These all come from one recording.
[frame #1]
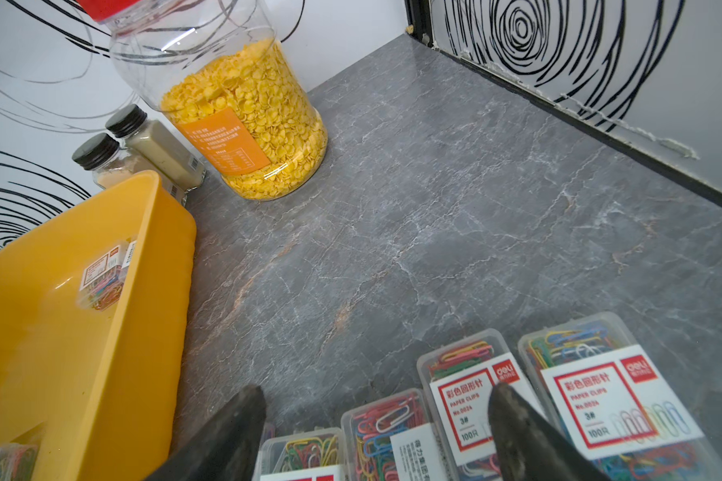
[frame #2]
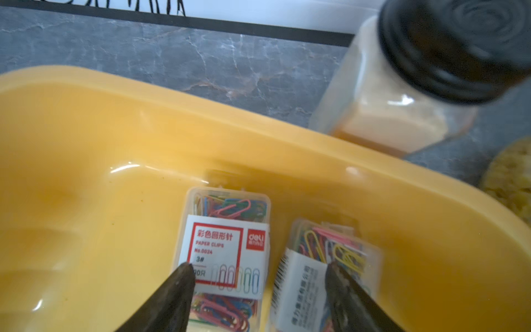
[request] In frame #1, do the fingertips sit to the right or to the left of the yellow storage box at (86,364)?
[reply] right
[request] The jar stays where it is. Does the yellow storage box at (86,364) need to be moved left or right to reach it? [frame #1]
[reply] right
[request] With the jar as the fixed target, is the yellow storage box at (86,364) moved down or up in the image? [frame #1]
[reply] up
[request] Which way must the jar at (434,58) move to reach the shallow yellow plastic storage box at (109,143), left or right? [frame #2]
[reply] left
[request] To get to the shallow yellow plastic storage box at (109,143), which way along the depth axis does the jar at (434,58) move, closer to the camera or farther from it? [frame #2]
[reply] farther
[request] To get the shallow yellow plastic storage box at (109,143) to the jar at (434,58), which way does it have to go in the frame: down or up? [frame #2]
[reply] up
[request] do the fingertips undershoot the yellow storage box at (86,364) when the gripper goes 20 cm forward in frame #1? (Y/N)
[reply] N
